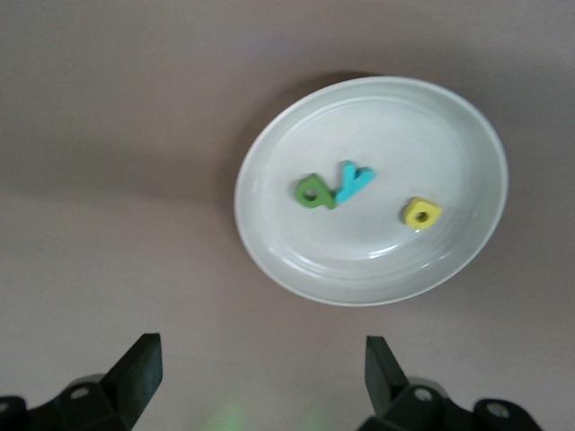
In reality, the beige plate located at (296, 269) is 19.5 cm wide.
